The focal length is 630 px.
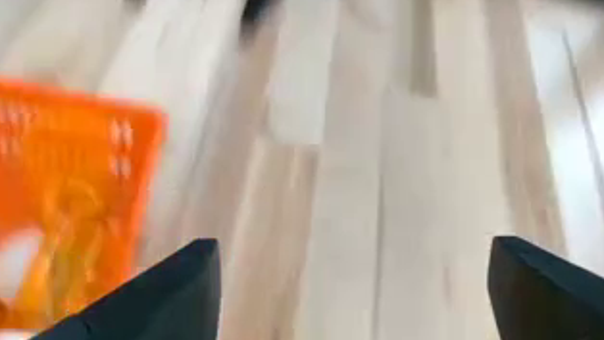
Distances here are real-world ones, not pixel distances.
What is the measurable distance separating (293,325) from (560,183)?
0.240 meters

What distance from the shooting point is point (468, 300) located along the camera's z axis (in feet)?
1.238

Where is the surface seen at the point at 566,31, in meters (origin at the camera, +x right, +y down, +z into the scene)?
(0.254, -0.133, 0.591)

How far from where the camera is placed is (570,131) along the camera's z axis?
1.635 ft

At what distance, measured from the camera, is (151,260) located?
348 mm

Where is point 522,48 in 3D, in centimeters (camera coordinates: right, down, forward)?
(19.8, -10.9, 55.6)

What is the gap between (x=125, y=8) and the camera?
474 millimetres

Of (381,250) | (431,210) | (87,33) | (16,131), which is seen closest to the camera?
(16,131)

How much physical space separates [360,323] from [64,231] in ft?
0.557

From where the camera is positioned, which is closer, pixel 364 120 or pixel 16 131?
pixel 16 131

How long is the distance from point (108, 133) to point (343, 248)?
0.503 feet

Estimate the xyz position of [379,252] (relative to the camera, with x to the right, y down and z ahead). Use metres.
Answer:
(0.048, 0.051, 0.385)

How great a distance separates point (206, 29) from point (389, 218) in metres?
0.205

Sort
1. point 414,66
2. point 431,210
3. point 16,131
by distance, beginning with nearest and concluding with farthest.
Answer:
point 16,131
point 431,210
point 414,66

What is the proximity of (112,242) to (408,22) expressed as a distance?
0.330 metres

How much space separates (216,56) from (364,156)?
0.439ft

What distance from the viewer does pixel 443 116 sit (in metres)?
0.477

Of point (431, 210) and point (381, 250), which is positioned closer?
point (381, 250)

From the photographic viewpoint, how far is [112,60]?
0.437 meters

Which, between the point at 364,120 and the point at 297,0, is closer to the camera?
the point at 364,120

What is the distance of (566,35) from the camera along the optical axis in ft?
1.923

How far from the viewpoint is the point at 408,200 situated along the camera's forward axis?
1.366ft

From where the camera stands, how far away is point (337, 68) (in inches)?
19.06
